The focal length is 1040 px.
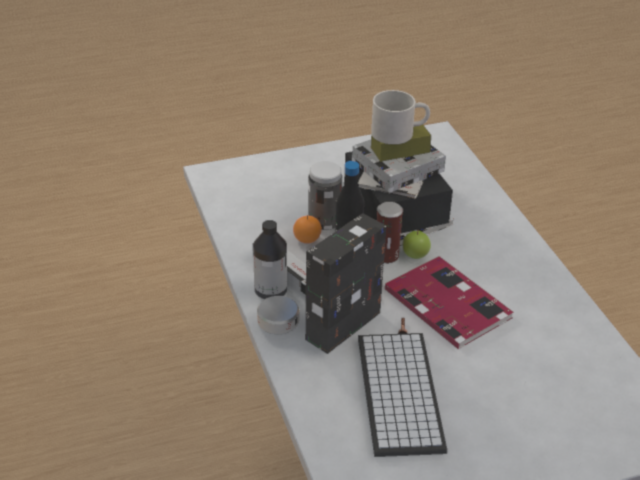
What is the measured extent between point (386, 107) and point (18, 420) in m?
1.356

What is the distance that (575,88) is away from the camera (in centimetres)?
428.3

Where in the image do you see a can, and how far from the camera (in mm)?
[278, 315], 2064 mm

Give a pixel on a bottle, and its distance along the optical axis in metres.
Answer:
(270, 262), 2.089 metres

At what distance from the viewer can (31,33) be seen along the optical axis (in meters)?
4.591

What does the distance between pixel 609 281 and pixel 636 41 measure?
1722 mm

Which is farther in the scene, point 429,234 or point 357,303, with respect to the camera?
point 429,234

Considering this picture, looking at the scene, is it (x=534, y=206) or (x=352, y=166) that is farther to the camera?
(x=534, y=206)

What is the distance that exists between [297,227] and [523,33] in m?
2.733

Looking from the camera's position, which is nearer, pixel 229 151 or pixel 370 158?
pixel 370 158

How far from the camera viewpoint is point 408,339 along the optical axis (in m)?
2.042

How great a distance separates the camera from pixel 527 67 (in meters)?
4.417

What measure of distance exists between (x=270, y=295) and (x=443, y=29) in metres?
2.832

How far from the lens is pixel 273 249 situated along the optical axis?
207.8 cm

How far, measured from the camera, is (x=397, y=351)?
6.610 ft

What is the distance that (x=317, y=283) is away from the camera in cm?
194.1

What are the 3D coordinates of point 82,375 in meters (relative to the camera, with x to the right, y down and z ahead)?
(-0.678, 0.387, 2.957)

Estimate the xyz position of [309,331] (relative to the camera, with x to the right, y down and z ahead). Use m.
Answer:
(-0.021, 0.180, 2.035)

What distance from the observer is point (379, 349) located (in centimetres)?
201.8
